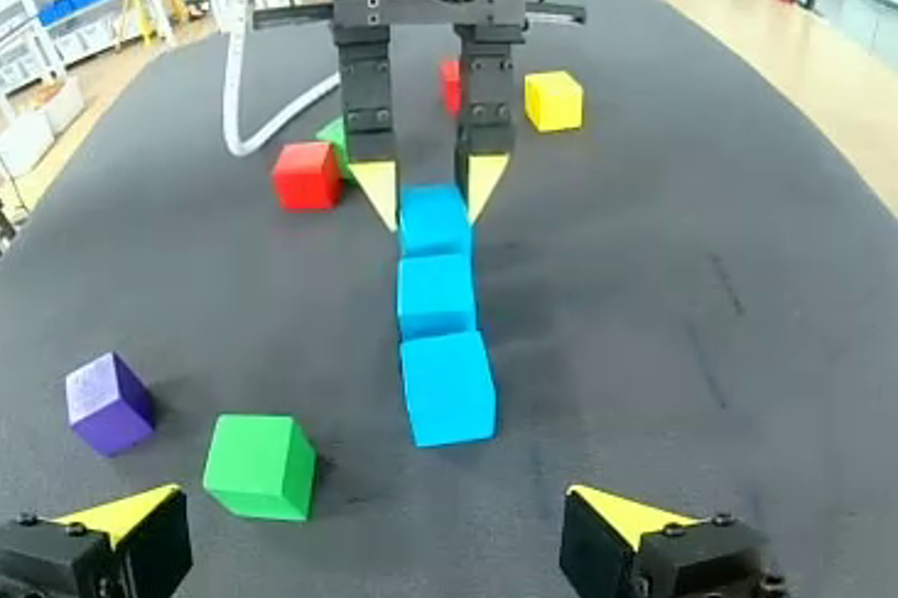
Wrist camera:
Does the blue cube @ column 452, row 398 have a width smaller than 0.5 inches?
no
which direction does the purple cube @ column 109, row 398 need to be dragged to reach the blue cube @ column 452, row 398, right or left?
right
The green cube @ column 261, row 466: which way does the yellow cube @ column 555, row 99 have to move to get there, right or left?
left
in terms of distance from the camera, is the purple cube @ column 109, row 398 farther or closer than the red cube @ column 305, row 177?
closer
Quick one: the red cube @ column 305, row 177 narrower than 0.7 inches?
no
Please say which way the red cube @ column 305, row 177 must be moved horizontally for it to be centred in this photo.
right
